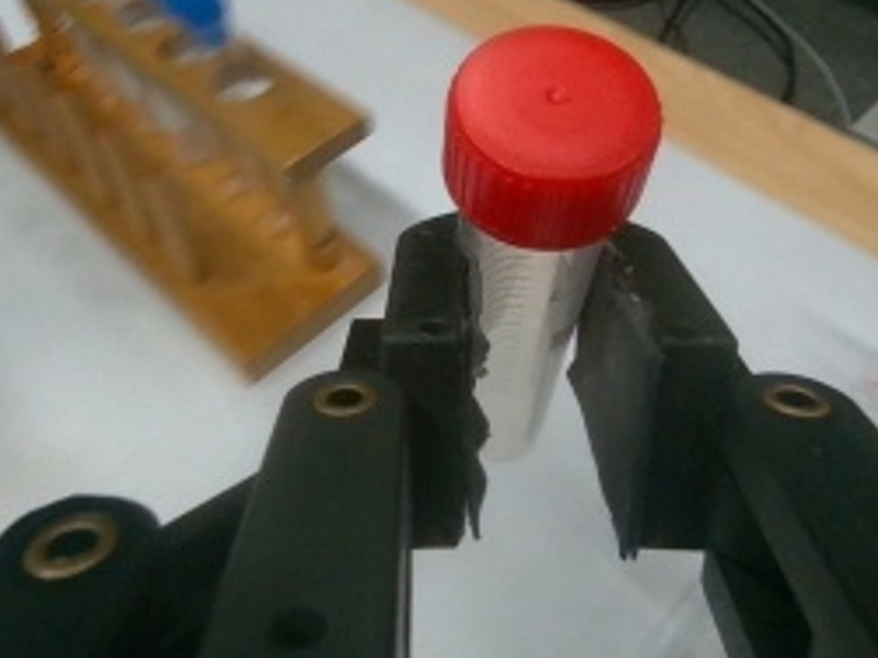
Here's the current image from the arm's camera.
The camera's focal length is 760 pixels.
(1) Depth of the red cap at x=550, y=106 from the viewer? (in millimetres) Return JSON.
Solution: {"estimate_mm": 65}
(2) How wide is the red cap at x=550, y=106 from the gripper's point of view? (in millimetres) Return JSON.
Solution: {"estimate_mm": 18}
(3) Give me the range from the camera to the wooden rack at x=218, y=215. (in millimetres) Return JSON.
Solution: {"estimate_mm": 313}
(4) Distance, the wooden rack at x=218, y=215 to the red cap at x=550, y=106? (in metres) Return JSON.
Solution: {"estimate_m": 0.269}
